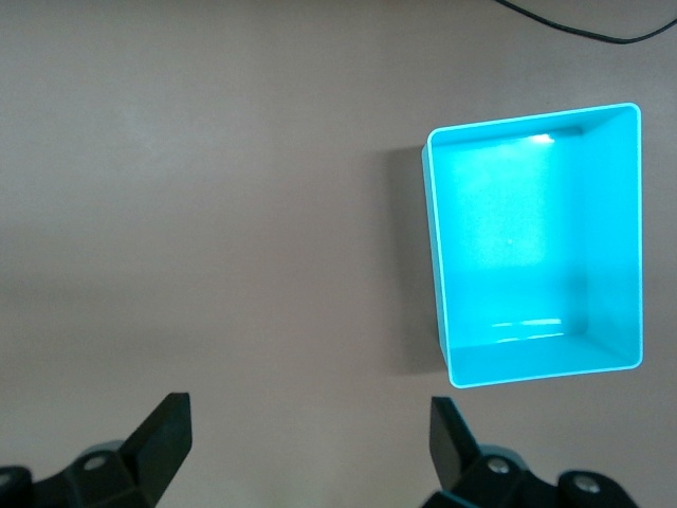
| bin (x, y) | 440,274 |
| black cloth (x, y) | not in this picture |
